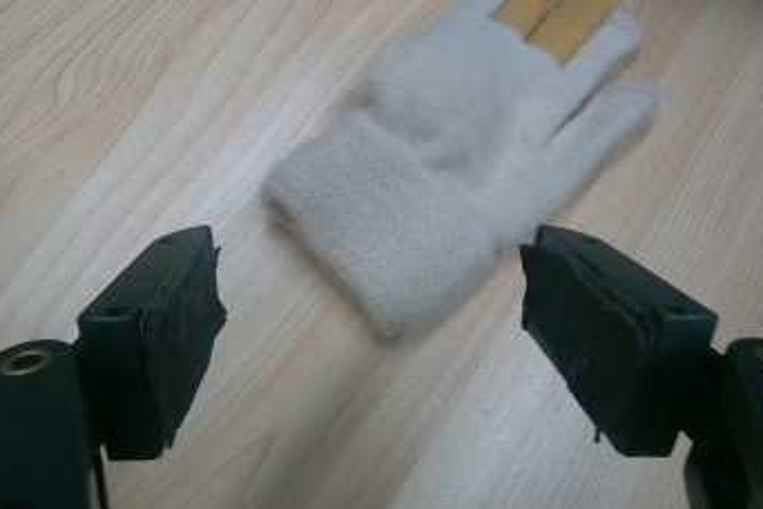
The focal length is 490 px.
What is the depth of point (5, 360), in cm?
7.0
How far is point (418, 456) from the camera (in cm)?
15.7
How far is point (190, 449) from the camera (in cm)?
15.2
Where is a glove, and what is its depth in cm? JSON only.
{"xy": [478, 130], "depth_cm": 17.9}
